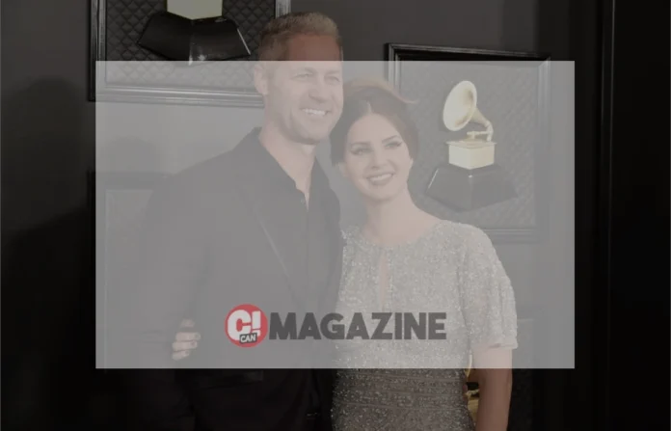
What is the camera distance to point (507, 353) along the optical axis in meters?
1.44

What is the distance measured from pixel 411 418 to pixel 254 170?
0.57 m

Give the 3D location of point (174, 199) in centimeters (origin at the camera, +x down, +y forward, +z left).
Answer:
(-3, 134, 30)

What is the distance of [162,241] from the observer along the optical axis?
4.28 feet

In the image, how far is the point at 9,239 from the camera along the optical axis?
1342 millimetres

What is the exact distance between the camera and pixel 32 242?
1354mm

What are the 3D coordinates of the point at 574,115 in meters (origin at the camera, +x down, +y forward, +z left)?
(-0.23, 1.60, -0.54)

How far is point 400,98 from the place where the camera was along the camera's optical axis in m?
1.45

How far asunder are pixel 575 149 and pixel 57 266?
1129 mm

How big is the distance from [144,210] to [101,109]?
21 centimetres

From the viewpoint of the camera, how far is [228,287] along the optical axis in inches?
52.7

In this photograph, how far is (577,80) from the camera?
1.60 meters

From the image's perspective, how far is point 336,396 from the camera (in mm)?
1391

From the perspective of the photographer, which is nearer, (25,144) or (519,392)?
(25,144)

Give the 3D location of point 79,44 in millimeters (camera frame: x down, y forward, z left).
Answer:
(-327, 1366, 490)

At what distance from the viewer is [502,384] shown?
144 cm

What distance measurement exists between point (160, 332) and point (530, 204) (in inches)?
32.7

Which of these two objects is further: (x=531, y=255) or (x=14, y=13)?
(x=531, y=255)

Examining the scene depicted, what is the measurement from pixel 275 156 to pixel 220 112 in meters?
0.15

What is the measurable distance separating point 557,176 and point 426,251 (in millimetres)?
408
